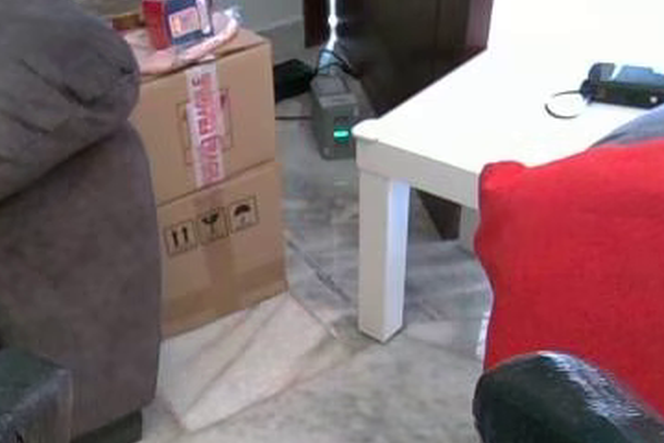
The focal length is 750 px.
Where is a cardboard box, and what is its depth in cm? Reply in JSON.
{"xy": [201, 119], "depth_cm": 98.1}
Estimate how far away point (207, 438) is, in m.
1.011
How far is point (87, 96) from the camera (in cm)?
66.7
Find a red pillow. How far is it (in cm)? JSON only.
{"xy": [648, 261], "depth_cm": 28.1}
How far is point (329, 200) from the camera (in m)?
1.385
